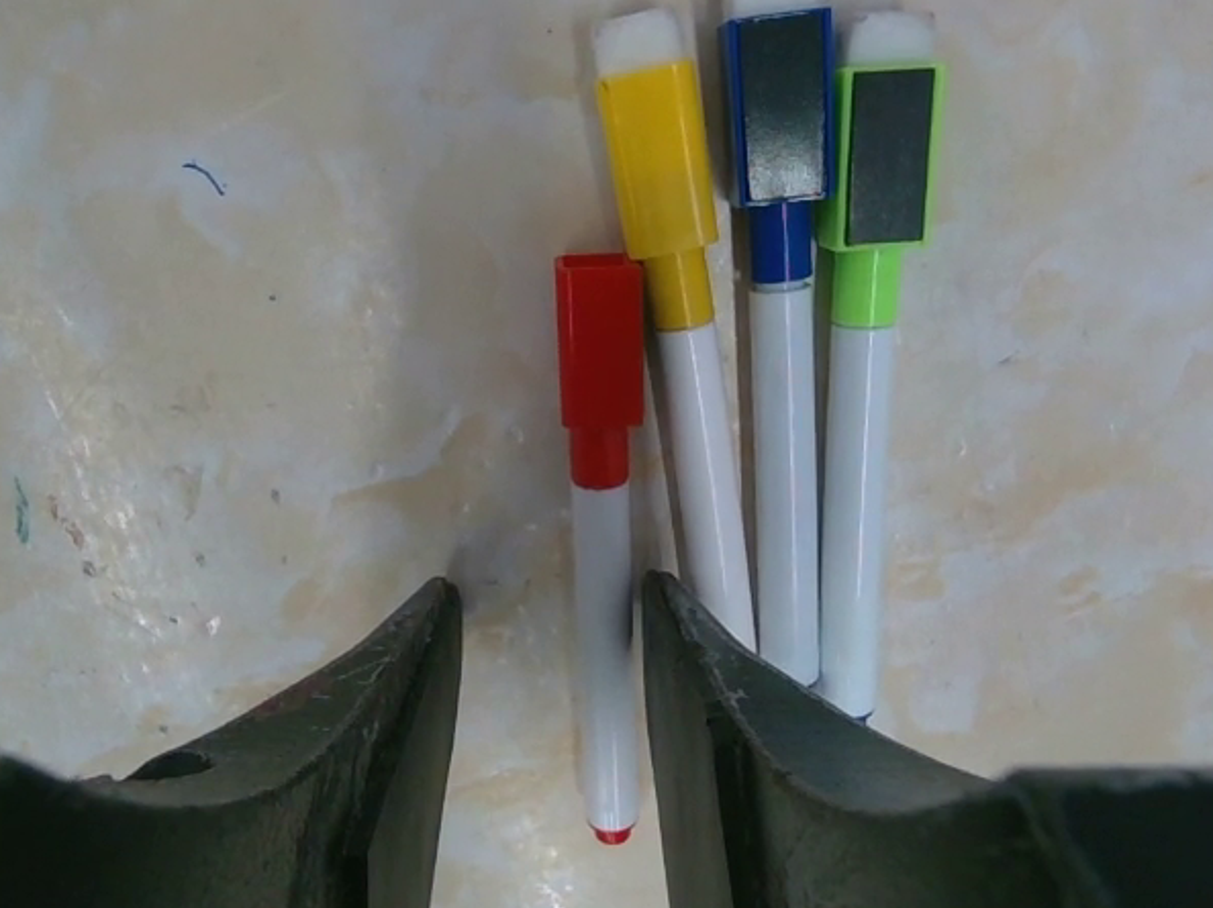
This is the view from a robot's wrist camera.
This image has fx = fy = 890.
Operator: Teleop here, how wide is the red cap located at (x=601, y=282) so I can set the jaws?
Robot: ~1.2 centimeters
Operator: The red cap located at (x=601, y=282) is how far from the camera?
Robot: ~12.1 centimeters
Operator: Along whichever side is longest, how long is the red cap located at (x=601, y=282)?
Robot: ~3.5 centimeters
